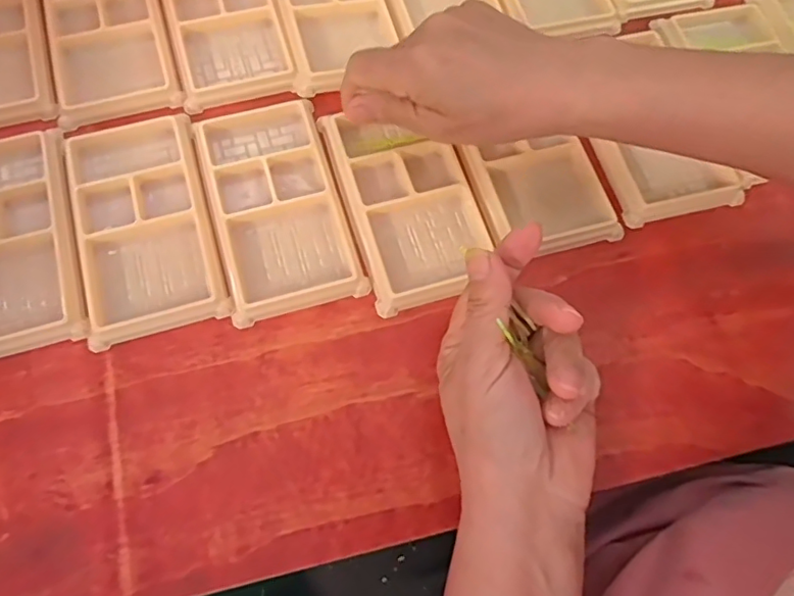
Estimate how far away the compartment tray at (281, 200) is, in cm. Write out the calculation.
Edge pixels: (250, 109), (304, 308)
Real size ≈ 12.6 cm
Size in the image = √((304 − 250)² + (308 − 109)²) = 206 px
Focal length ≈ 570 px
Distance = focal length × real size ÷ size in the image = 570 × 12.6 ÷ 206 = 34.9 cm
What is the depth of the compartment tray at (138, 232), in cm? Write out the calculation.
Edge pixels: (114, 127), (162, 330)
Real size ≈ 12.4 cm
Size in the image = √((162 − 114)² + (330 − 127)²) = 209 px
Distance = focal length × real size ÷ size in the image = 570 × 12.4 ÷ 209 = 33.8 cm
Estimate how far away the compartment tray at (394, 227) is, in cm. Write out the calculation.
Edge pixels: (340, 113), (402, 310)
Real size ≈ 12.8 cm
Size in the image = √((402 − 340)² + (310 − 113)²) = 207 px
Distance = focal length × real size ÷ size in the image = 570 × 12.8 ÷ 207 = 35.2 cm
